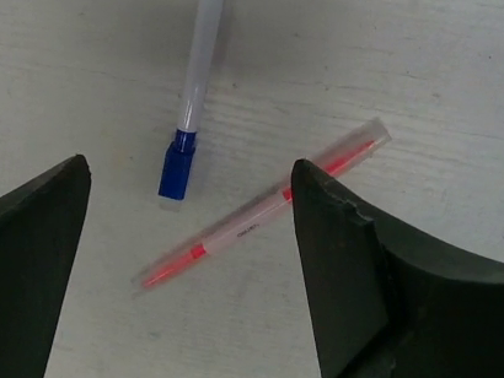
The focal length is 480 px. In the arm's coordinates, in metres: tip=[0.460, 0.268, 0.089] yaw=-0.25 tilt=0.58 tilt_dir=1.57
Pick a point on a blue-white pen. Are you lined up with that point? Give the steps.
Blue-white pen: at (180, 152)
Where the gripper would land: (220, 106)
Gap right in the picture ≈ -0.017 m
Gap up in the picture ≈ -0.020 m
Picture right, in the arm's axes = (cos(yaw), sin(yaw)) = (cos(-0.25), sin(-0.25)) = (0.969, -0.247)
Picture up, in the arm's axes = (-sin(yaw), cos(yaw)) = (0.247, 0.969)
Move = gap right × picture right + gap up × picture up = -0.017 × (0.969, -0.247) + (-0.020) × (0.247, 0.969) = (-0.021, -0.015) m
Target = tip + move = (0.460, 0.268) + (-0.021, -0.015) = (0.439, 0.253) m
Distance to move = √((-0.021)² + (-0.015)²) = 0.026 m
Lined up (within 0.02 m)? 0.026 ≥ 0.02, so no
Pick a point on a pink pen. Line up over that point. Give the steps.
Pink pen: at (354, 147)
Where the gripper would land: (220, 106)
Gap right in the picture ≈ 0.060 m
Gap up in the picture ≈ -0.017 m
Picture right, in the arm's axes = (cos(yaw), sin(yaw)) = (cos(-0.25), sin(-0.25)) = (0.969, -0.247)
Picture up, in the arm's axes = (-sin(yaw), cos(yaw)) = (0.247, 0.969)
Move = gap right × picture right + gap up × picture up = 0.060 × (0.969, -0.247) + (-0.017) × (0.247, 0.969) = (0.054, -0.031) m
Target = tip + move = (0.460, 0.268) + (0.054, -0.031) = (0.514, 0.237) m
Distance to move = √(0.054² + (-0.031)²) = 0.062 m
Lined up before moving (within 0.02 m)? 0.062 ≥ 0.02, so no
